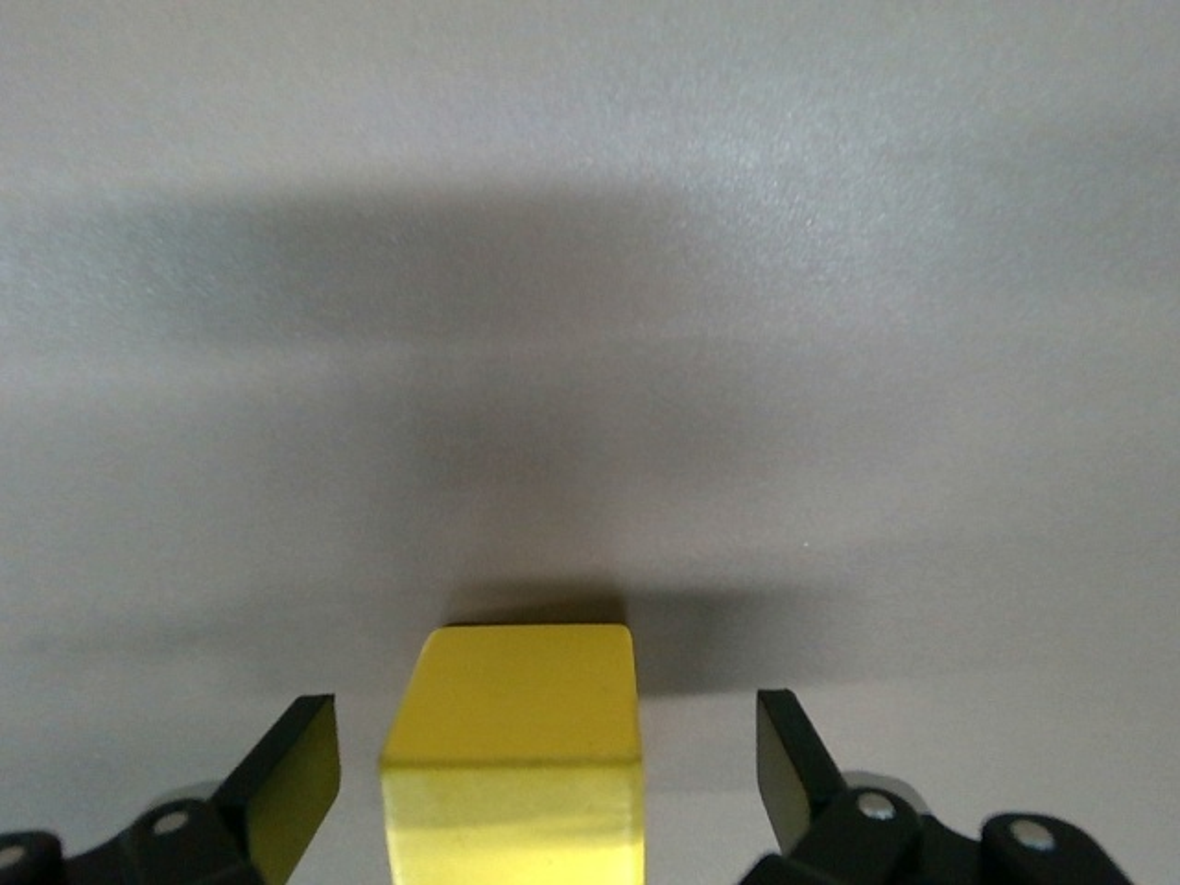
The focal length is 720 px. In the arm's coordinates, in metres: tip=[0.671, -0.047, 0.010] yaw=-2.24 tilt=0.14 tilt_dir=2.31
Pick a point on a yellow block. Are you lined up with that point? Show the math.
Yellow block: pixel (517, 756)
Going straight down, the gripper lands at: (547, 705)
Offset right in the picture: about -0.003 m
Offset up in the picture: about 0.012 m (as if seen from straight overhead; perspective puts the point's pixel below the landing spot)
Picture right, in the arm's axes = (cos(yaw), sin(yaw)) = (cos(-2.24), sin(-2.24)) = (-0.620, -0.784)
Picture up, in the arm's axes = (-sin(yaw), cos(yaw)) = (0.784, -0.620)
Move = offset right * picture right + offset up * picture up = -0.003 * (-0.620, -0.784) + 0.012 * (0.784, -0.620) = (0.011, -0.005) m
Target = tip + move = (0.671, -0.047) + (0.011, -0.005) = (0.682, -0.052) m
Distance to move = sqrt(0.011^2 + (-0.005)^2) = 0.012 m
Lined up (within 0.02 m)? 0.012 < 0.02, so yes
